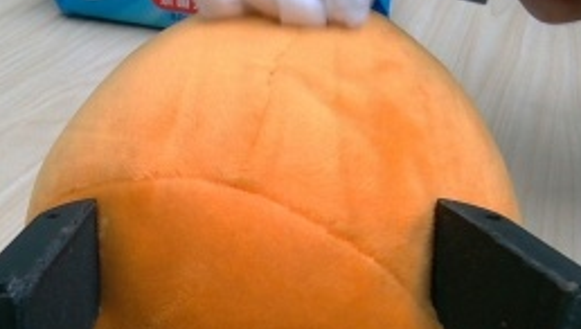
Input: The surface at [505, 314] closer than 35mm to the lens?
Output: no
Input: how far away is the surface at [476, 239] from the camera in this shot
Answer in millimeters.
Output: 84
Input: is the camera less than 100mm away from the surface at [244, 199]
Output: yes
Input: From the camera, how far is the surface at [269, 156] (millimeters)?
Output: 86
